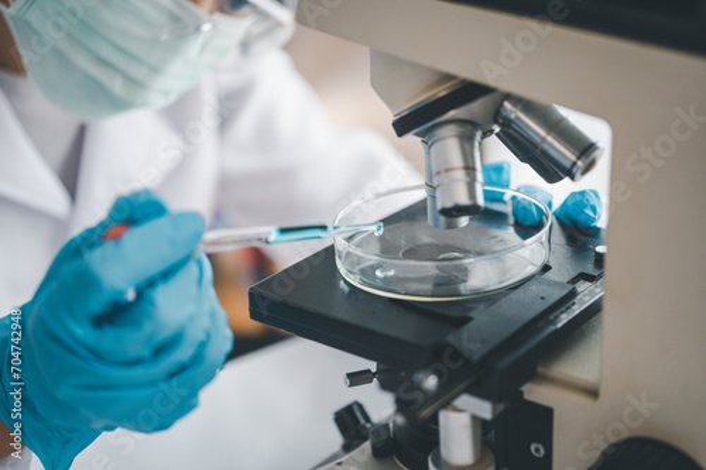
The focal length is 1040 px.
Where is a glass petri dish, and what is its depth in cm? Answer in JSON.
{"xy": [441, 249], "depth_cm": 48.4}
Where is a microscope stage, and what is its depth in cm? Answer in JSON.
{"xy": [444, 325], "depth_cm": 42.8}
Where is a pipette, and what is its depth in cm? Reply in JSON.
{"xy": [261, 236], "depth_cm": 44.0}
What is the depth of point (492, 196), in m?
0.519
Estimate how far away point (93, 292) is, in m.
0.410
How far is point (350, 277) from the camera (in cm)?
46.6
